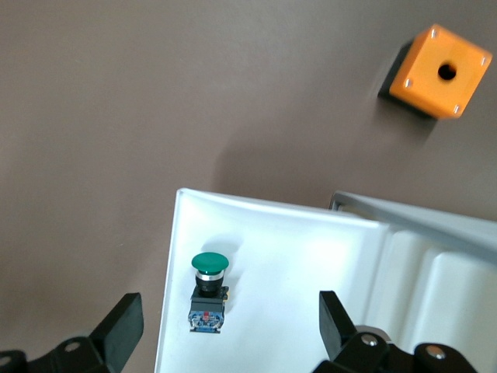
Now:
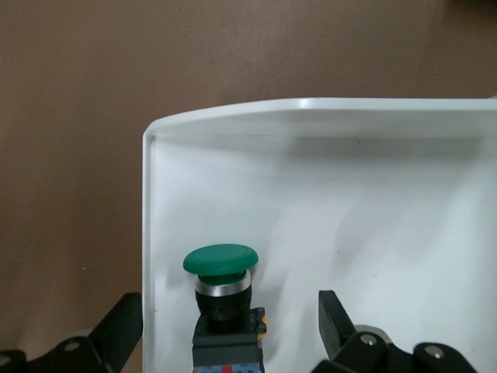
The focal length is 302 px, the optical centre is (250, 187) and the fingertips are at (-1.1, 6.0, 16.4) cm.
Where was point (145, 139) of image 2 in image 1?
[178, 192]
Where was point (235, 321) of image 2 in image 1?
[213, 292]
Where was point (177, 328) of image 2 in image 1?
[183, 290]
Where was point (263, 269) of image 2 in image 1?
[231, 267]
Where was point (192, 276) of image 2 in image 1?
[195, 268]
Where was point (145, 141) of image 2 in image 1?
[178, 195]
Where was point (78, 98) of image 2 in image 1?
[130, 139]
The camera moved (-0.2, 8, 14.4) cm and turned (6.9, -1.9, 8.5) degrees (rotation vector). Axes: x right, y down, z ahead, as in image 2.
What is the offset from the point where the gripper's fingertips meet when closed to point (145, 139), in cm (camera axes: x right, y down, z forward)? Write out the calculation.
Match in image 1: (178, 192)
Lens distortion: small
Without the rotation = (178, 192) rotated by (-6.9, 1.9, -8.5) degrees = (192, 238)
Shift in y = 238 - 139 = 99 px
Pixels from centre = 238 - 187 = 51 px
Depth = (focal length * move down - pixels from centre * move ahead) / shift = (302 * 8 - 51 * 14.4) / 99 = (2416 - 734.4) / 99 = 1681.6 / 99 = 17.0 cm
Right of the camera = (x - centre x) * depth / focal length = (145 - 250) * 17.0 / 302 = -5.9 cm
Down from the camera = (y - centre y) * depth / focal length = (139 - 187) * 17.0 / 302 = -2.7 cm
From the fingertips = (right, down, depth) - fingertips = (-5.9, -2.7, 17.0) - (-1.1, 6.0, 16.4) = (-4.8, -8.7, 0.6) cm
Between the fingers? no
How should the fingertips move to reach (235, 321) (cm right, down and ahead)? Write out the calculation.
Match in image 1: (213, 292)
Lens distortion: small
Without the rotation = (213, 292) rotated by (-6.9, 1.9, -8.5) degrees = (241, 338)
Shift in y = 338 - 321 = 17 px
Pixels from centre = 338 - 187 = 151 px
Depth = (focal length * move down - pixels from centre * move ahead) / shift = (302 * 8 - 151 * 14.4) / 17 = (2416 - 2174.4) / 17 = 241.6 / 17 = 14.2 cm
Right of the camera = (x - centre x) * depth / focal length = (235 - 250) * 14.2 / 302 = -0.7 cm
Down from the camera = (y - centre y) * depth / focal length = (321 - 187) * 14.2 / 302 = 6.3 cm
From the fingertips = (right, down, depth) - fingertips = (-0.7, 6.3, 14.2) - (-1.1, 6.0, 16.4) = (0.4, 0.3, -2.2) cm
Between the fingers? yes
